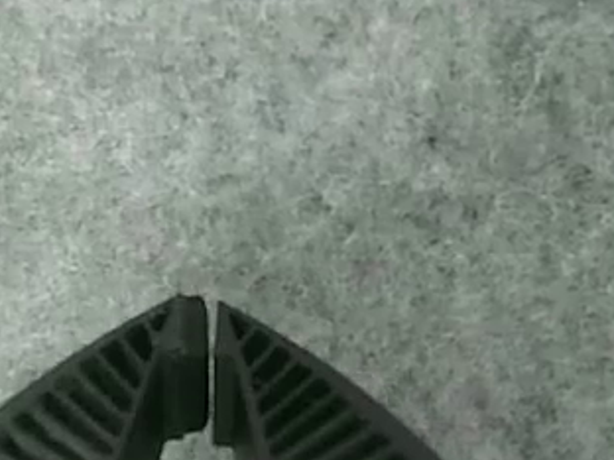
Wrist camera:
### The spot at pixel (x=154, y=307): more than 10cm from the lens or not?
Yes

### What is the direct line distance between the spot at pixel (x=250, y=185) and the spot at pixel (x=565, y=380)?
5.7cm

### Guess how far the spot at pixel (x=437, y=246) is from the lens.
13.9cm

### Give me the depth of the spot at pixel (x=565, y=380).
14.0cm

### Could you estimate how far the spot at pixel (x=268, y=83) is from the camera?
13.8cm

